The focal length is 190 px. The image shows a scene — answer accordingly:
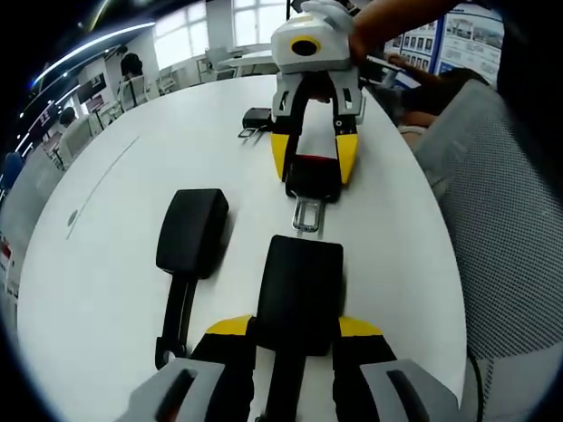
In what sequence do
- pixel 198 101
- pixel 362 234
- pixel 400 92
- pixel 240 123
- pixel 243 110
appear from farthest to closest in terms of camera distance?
1. pixel 400 92
2. pixel 198 101
3. pixel 243 110
4. pixel 240 123
5. pixel 362 234

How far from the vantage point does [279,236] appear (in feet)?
0.390

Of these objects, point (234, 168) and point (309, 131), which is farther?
point (309, 131)

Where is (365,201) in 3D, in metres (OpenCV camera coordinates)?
(0.083, -0.010, 0.176)

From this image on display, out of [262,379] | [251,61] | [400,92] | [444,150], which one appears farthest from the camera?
[251,61]

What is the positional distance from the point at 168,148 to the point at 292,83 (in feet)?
0.726

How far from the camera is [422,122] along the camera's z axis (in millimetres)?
507

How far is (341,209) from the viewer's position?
0.171 metres

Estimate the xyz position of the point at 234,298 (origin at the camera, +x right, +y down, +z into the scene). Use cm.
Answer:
(-3.5, 6.3, 12.6)

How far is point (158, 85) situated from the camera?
230.5cm

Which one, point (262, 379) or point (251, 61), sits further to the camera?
point (251, 61)

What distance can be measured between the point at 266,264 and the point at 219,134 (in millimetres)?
241

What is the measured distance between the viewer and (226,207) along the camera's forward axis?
164mm

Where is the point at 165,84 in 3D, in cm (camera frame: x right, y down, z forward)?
(-212.2, -233.9, 244.7)

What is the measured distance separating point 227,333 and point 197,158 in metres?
0.226

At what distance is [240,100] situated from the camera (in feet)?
1.245

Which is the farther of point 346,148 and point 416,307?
point 346,148

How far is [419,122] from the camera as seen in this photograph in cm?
51.4

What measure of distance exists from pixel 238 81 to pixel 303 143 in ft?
1.548

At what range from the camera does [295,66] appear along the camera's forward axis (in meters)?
0.163

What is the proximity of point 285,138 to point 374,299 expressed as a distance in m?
0.168

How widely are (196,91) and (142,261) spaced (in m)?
0.605

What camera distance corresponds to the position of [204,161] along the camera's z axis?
23.0 cm
